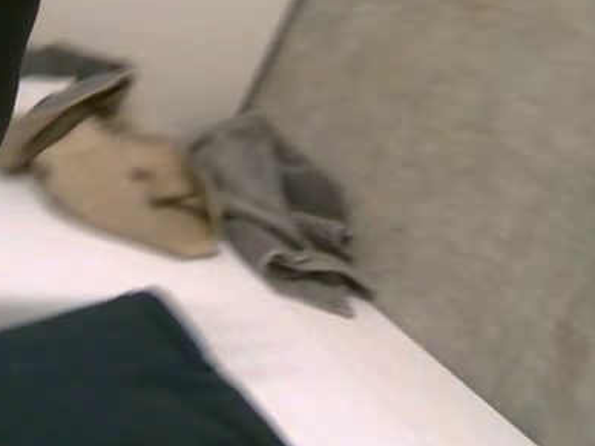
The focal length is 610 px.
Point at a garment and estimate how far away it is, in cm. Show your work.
Pixel: (284, 210)
Edges: (205, 137), (364, 296)
Span in the image = sqrt((364 - 205)**2 + (296 - 137)**2) = 225 px
Actual span ~ 30.1 cm
Depth = focal length * actual span / span in the image = 610 * 30.1 / 225 = 81.6 cm
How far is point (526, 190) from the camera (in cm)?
68.0
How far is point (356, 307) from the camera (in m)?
0.734
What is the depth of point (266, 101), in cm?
98.4
